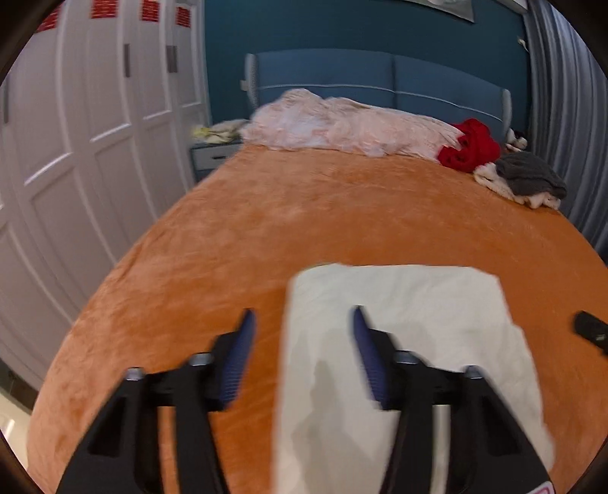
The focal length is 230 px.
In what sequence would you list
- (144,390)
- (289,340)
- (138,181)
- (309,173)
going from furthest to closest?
(138,181) → (309,173) → (289,340) → (144,390)

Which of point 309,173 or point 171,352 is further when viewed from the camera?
point 309,173

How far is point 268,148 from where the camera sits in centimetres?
107.7

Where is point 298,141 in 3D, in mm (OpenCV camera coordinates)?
(-30, -544, 1035)

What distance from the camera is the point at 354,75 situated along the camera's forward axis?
114.6 centimetres

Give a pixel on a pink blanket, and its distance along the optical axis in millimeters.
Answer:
(341, 125), 996 millimeters

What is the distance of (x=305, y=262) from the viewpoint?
0.417 metres

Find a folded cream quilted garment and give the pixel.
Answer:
(410, 342)

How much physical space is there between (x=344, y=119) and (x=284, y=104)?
37.3 centimetres

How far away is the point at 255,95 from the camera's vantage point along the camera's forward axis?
4.214 ft

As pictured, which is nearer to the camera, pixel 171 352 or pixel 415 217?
pixel 171 352

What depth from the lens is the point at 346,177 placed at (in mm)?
744

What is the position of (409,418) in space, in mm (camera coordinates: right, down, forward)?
(31, 48, 52)

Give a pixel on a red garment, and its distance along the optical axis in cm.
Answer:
(469, 146), 89.1 cm

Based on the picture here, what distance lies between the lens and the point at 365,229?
1.627 ft

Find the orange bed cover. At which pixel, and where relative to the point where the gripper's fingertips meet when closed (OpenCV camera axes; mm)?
[304, 212], offset (-2, -136, 424)

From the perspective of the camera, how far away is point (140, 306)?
32.3 cm

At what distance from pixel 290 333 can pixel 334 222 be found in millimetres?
315

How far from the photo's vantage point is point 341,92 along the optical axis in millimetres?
1206

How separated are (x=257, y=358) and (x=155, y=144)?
4.594 ft

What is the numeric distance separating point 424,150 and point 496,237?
69.4cm
